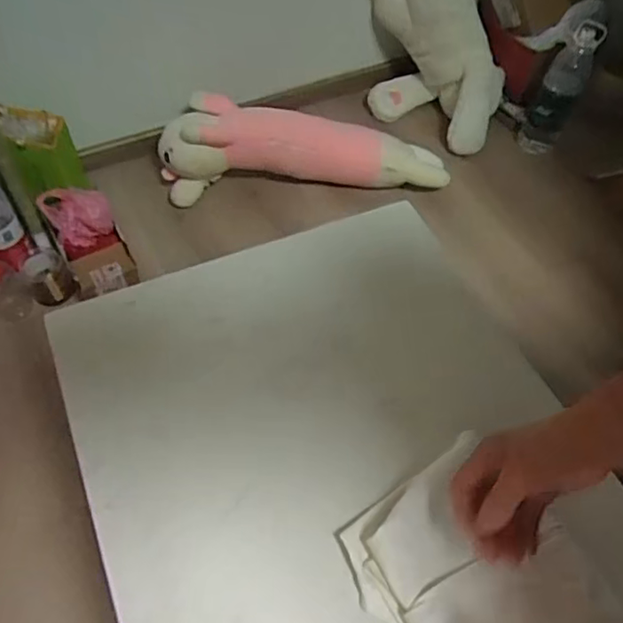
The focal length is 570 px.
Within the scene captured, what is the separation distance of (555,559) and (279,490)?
0.26 m

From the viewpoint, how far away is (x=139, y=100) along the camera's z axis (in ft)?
4.33

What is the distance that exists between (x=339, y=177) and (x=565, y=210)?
1.821ft

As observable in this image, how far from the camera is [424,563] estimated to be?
0.51 meters

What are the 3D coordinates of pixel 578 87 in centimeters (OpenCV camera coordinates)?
(68.4, -57.5, 145.7)

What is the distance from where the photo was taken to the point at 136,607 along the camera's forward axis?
0.50 meters

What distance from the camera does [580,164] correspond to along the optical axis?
1619mm

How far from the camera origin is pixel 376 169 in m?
1.39

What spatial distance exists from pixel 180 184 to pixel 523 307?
856 millimetres

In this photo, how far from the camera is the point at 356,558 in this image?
0.52 m

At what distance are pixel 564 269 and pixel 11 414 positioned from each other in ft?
4.00

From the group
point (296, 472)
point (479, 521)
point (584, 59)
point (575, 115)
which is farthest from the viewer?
point (575, 115)

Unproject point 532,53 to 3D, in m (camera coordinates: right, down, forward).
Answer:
(0.599, -0.700, 1.541)

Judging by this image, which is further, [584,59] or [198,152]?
[584,59]

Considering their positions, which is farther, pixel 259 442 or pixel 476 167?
pixel 476 167

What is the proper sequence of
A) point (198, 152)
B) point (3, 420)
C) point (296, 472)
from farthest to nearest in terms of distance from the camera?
point (198, 152) > point (3, 420) > point (296, 472)

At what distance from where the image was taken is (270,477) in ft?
1.90

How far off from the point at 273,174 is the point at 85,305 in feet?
2.59

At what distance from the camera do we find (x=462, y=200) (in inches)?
57.00

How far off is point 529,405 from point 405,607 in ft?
0.87

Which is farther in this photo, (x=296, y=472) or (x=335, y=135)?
(x=335, y=135)

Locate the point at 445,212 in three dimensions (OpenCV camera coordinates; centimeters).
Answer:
(33.6, -24.8, 142.1)

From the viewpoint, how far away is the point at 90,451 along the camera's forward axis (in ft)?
1.90
